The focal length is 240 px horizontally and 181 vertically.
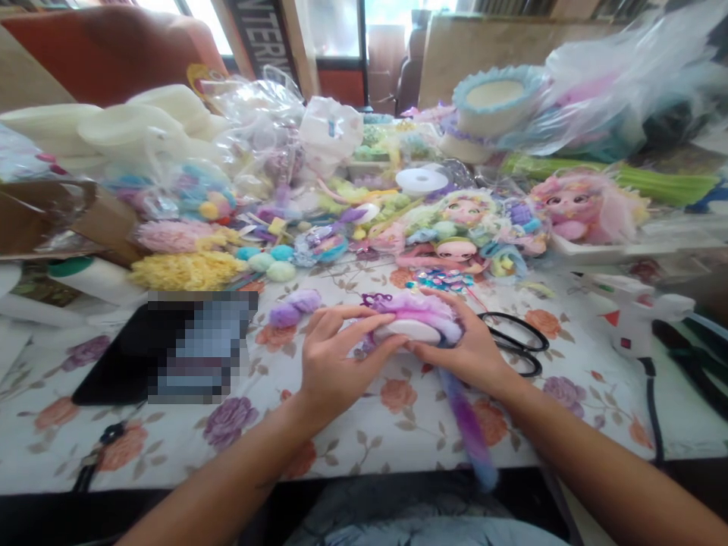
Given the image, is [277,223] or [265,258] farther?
[277,223]

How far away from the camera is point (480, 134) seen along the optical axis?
423 millimetres

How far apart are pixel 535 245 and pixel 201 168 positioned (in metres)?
0.53

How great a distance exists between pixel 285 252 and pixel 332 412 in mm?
280

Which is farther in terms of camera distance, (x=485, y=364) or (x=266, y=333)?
(x=266, y=333)

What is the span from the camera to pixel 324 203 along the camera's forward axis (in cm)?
44.1

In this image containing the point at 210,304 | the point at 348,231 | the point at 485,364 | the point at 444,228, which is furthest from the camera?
the point at 348,231

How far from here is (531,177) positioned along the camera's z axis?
403 mm

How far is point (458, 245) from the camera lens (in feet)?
1.14

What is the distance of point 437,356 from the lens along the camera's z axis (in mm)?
211

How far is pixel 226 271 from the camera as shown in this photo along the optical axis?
1.148ft

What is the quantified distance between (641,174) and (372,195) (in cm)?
45.6

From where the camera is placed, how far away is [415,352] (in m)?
0.23

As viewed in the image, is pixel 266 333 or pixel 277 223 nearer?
pixel 266 333

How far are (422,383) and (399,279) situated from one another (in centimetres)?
18.6

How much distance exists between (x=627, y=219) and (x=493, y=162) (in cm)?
31.6

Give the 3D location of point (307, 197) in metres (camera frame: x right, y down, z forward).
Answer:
(-0.105, -0.191, 0.468)

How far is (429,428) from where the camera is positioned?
0.765ft

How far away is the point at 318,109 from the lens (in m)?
0.47

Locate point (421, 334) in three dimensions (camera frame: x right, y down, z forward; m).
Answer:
(0.058, 0.081, 0.230)

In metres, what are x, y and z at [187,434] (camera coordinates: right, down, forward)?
(-0.172, 0.212, 0.250)

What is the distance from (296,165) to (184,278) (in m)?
0.35

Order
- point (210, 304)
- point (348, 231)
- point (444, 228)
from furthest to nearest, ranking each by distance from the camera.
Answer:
point (348, 231), point (444, 228), point (210, 304)
